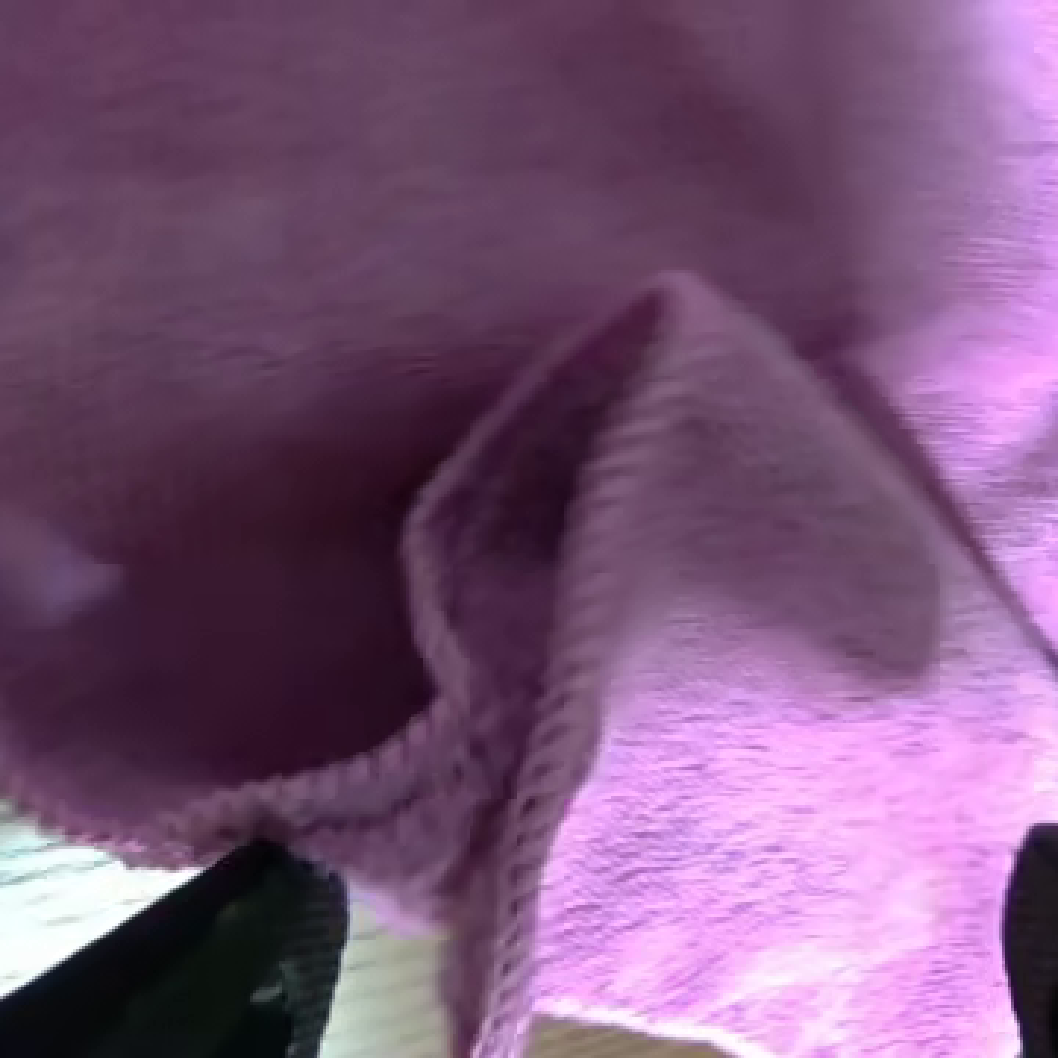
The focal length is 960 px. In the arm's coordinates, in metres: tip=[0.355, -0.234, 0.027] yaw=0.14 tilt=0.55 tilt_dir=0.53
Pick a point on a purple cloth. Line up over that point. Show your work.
Purple cloth: at (689, 454)
Going straight down, the gripper lands at: (586, 796)
Error right in the picture ≈ 0.013 m
Error up in the picture ≈ 0.039 m
Picture right, in the arm's axes = (cos(yaw), sin(yaw)) = (cos(0.14), sin(0.14)) = (0.990, 0.140)
Picture up, in the arm's axes = (-sin(yaw), cos(yaw)) = (-0.140, 0.990)
Move = error right · picture right + error up · picture up = 0.013 · (0.990, 0.140) + 0.039 · (-0.140, 0.990) = (0.007, 0.040) m
New position = tip + move = (0.355, -0.234) + (0.007, 0.040) = (0.362, -0.194) m
Distance to move = √(0.007² + 0.040²) = 0.041 m
Lined up already (within 0.02 m)? 0.041 ≥ 0.02, so no
